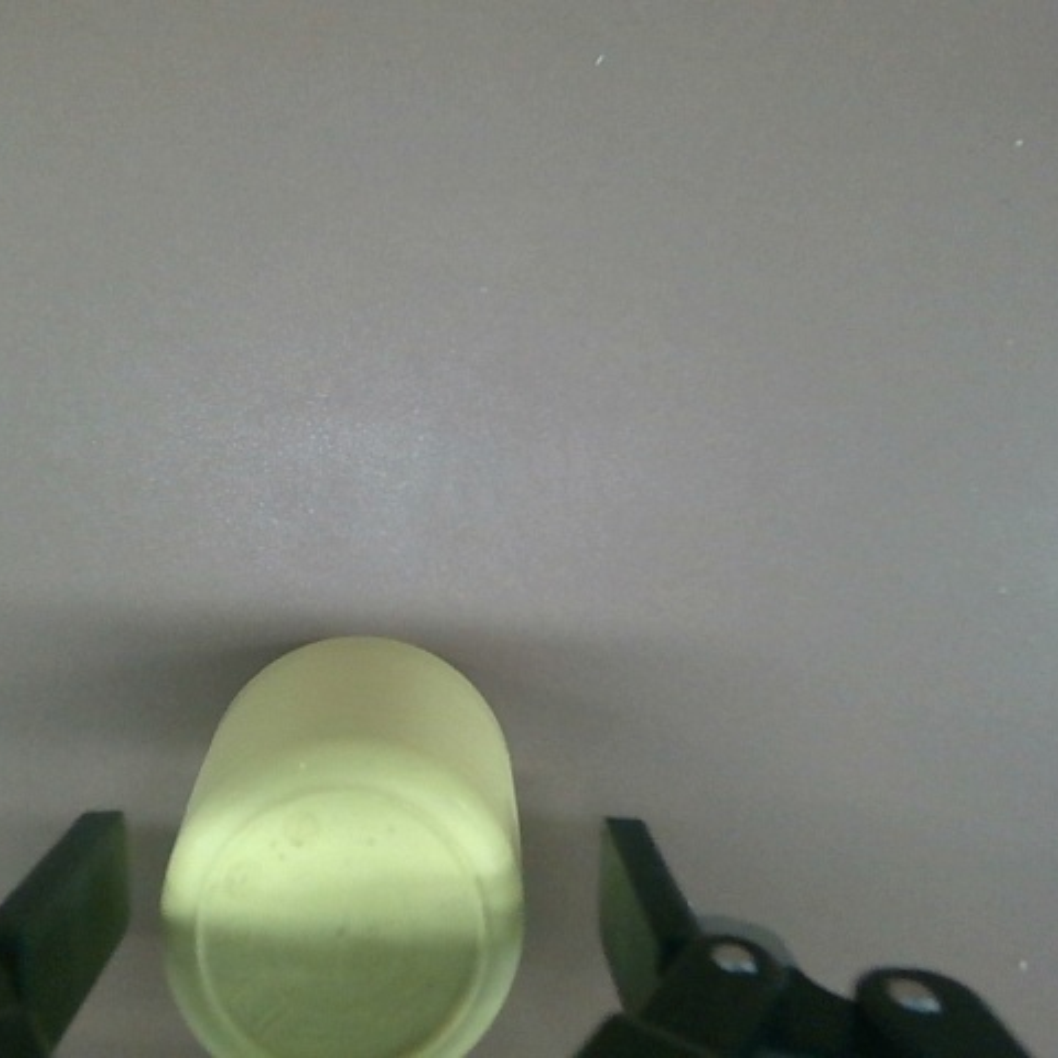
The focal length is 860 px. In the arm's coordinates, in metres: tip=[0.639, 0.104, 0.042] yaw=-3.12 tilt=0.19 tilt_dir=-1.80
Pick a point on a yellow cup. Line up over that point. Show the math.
Yellow cup: at (342, 887)
Spot straight below the gripper: (372, 842)
Gap right in the picture: about -0.004 m
Gap up in the picture: about 0.004 m
Picture right, in the arm's axes = (cos(yaw), sin(yaw)) = (cos(-3.12), sin(-3.12)) = (-1.000, -0.022)
Picture up, in the arm's axes = (-sin(yaw), cos(yaw)) = (0.022, -1.000)
Move = gap right * picture right + gap up * picture up = -0.004 * (-1.000, -0.022) + 0.004 * (0.022, -1.000) = (0.004, -0.004) m
Target = tip + move = (0.639, 0.104) + (0.004, -0.004) = (0.643, 0.100) m
Distance to move = sqrt(0.004^2 + (-0.004)^2) = 0.006 m
Lined up to begin with (within 0.02 m)? 0.006 < 0.02, so yes
